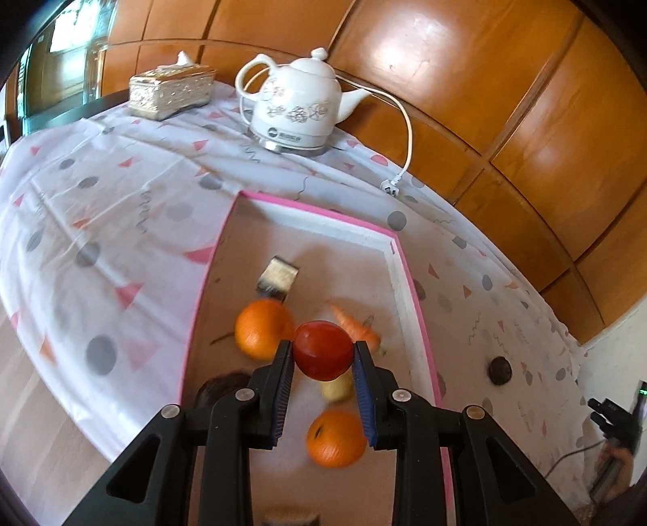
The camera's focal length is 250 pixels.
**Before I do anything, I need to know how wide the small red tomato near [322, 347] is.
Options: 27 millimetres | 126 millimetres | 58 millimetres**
27 millimetres

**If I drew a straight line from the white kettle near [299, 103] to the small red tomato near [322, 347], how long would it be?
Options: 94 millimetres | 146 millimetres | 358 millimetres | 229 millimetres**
358 millimetres

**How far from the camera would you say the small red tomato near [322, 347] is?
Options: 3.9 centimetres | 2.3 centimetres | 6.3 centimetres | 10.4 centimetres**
10.4 centimetres

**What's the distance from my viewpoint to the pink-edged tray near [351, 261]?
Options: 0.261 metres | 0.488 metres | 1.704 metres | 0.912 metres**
0.261 metres

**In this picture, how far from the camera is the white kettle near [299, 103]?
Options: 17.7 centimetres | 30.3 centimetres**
30.3 centimetres

